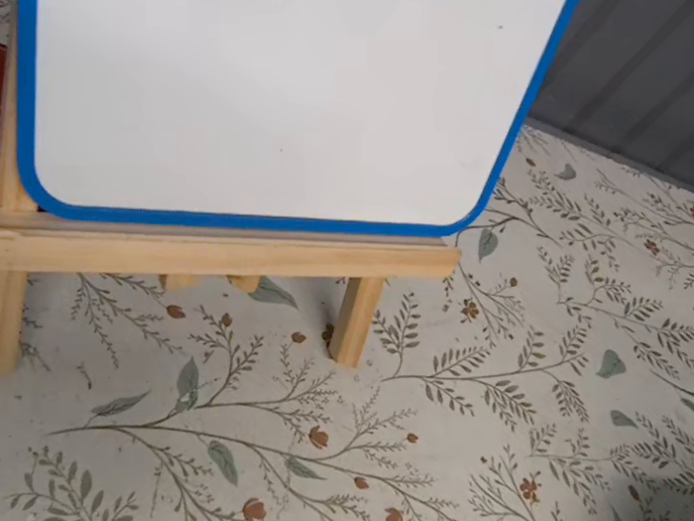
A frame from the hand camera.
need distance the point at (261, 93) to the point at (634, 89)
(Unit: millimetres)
Looks like 463 millimetres.
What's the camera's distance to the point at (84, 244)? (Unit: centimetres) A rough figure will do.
It's 24 centimetres away.
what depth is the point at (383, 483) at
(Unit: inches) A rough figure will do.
Its depth is about 14 inches.
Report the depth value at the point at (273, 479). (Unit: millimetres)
Its depth is about 317 millimetres.
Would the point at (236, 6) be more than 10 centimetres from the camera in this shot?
yes
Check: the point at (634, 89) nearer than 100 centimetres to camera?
yes
